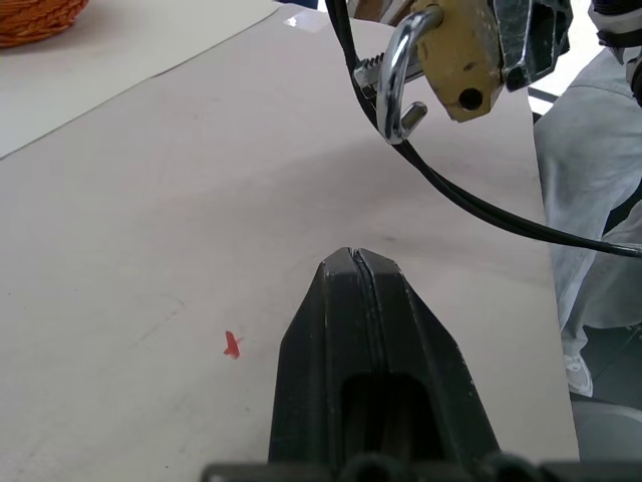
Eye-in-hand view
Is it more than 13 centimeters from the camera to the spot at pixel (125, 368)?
yes
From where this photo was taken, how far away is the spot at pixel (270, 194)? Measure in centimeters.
27.3 centimeters
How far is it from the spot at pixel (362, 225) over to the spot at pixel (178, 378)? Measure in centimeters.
14.5 centimeters
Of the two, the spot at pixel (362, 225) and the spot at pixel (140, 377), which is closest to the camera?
the spot at pixel (140, 377)
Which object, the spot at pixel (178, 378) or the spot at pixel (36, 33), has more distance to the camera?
the spot at pixel (36, 33)
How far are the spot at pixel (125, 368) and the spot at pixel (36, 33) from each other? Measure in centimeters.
39.4 centimeters
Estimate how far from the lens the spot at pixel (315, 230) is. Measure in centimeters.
25.3 centimeters
